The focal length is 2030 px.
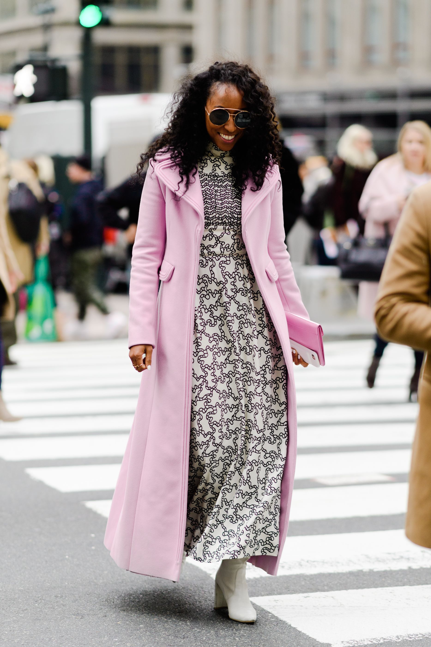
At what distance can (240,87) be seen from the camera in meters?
6.98

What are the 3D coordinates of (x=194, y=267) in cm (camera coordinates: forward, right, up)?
(692, -7, 19)

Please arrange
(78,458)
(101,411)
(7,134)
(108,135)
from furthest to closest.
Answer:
1. (7,134)
2. (108,135)
3. (101,411)
4. (78,458)

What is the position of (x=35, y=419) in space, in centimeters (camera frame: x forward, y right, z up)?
(1457, -129, -69)

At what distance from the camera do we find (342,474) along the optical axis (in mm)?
11483

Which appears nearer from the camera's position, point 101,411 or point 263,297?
point 263,297

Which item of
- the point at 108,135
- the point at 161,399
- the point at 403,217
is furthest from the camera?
the point at 108,135

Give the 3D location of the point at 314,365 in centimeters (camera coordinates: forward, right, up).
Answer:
(692, 34, -14)

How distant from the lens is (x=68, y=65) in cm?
2627

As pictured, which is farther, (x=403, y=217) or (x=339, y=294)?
(x=339, y=294)

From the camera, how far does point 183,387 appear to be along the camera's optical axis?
6873mm

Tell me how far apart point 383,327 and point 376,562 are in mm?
3672

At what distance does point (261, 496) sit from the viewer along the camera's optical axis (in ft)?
22.7

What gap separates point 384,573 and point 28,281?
1211cm

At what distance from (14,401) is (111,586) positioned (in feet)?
28.0

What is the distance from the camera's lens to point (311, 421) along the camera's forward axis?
1455 cm

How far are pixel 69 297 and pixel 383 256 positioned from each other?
17.5 m

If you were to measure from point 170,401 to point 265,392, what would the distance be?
0.35m

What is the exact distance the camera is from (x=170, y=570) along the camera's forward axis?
6.77 meters

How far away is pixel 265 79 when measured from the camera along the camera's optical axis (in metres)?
7.68

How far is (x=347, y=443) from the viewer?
13.1 meters

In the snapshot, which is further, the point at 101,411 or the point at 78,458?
the point at 101,411

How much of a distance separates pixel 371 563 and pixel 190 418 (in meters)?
1.78
